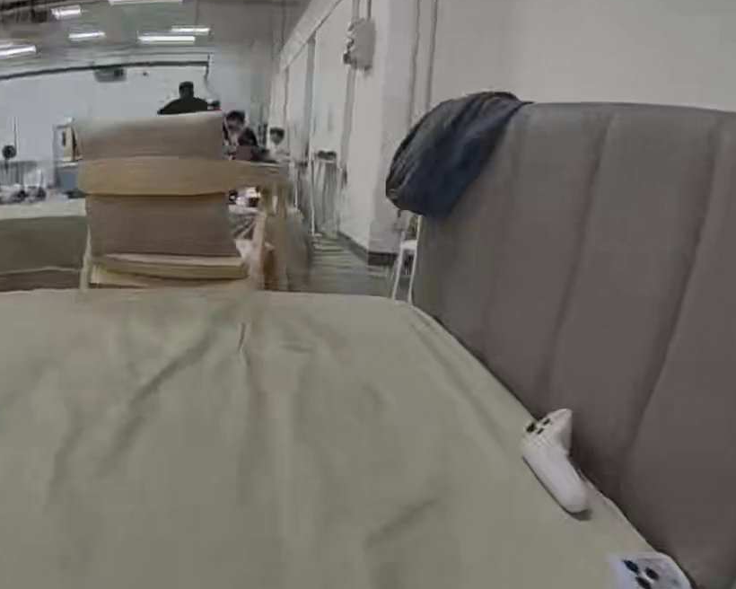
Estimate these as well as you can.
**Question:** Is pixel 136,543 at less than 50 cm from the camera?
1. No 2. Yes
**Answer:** 2

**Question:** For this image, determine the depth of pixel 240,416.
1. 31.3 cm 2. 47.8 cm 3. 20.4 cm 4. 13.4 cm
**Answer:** 2

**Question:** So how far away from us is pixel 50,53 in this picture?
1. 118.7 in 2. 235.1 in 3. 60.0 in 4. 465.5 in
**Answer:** 2

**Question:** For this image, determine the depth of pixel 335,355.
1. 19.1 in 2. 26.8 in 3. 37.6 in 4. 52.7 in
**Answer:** 2

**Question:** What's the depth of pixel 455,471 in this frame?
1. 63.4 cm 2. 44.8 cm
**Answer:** 2

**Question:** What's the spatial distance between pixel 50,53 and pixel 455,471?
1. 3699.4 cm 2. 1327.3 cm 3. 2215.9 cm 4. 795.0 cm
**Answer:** 4

